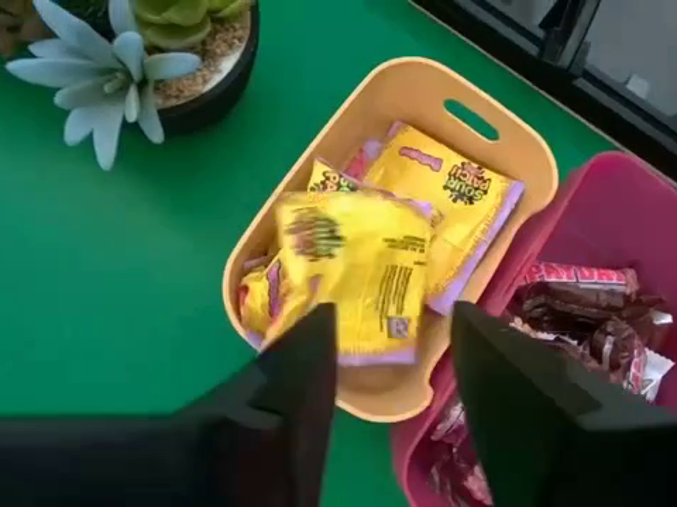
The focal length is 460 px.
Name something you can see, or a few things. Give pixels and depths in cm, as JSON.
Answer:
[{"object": "yellow packet", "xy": [351, 275], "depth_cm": 19.7}, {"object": "orange bin", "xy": [519, 127], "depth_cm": 21.8}]

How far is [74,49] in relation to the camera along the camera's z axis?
0.165 meters

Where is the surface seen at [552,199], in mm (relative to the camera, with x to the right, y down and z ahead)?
(102, -26, 215)

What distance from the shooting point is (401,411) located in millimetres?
189

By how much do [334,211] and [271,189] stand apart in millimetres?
73

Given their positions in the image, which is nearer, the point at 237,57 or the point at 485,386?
the point at 485,386

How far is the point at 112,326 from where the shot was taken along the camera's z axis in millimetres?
238

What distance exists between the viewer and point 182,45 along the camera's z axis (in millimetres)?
193

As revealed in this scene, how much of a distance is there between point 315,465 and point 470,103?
0.196 meters

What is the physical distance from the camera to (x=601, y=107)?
0.918 ft

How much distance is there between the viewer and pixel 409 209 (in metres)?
0.213

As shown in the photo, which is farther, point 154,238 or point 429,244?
point 154,238

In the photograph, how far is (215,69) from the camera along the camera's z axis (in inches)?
8.02

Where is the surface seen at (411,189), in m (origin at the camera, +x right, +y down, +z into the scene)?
(0.039, -0.035, 0.247)

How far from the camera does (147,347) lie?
0.238 meters

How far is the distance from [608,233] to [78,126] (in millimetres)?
272

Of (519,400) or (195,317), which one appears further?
(195,317)

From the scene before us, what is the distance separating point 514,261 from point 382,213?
66mm
